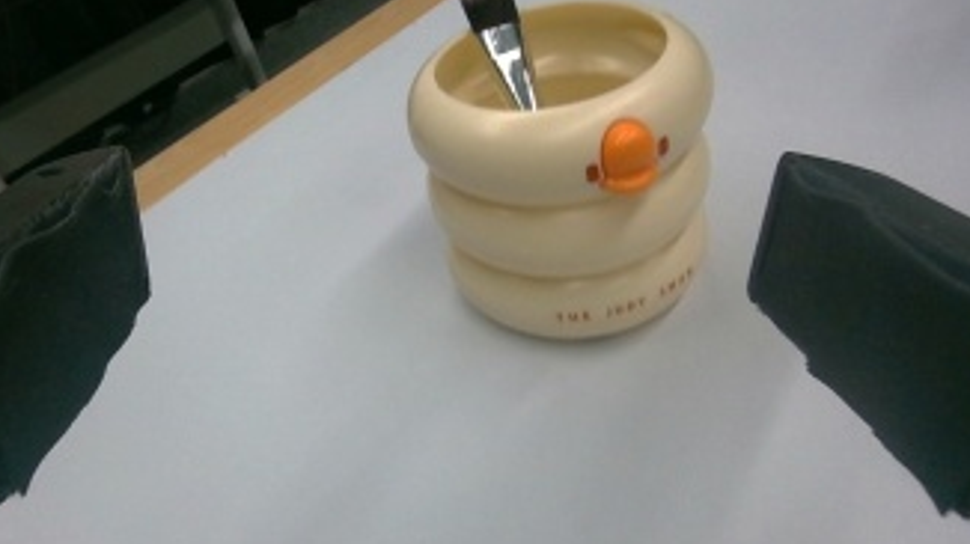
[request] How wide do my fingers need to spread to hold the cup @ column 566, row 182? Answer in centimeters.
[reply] Roughly 9.3 centimeters
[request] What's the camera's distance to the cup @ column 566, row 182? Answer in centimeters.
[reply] Roughly 19.3 centimeters
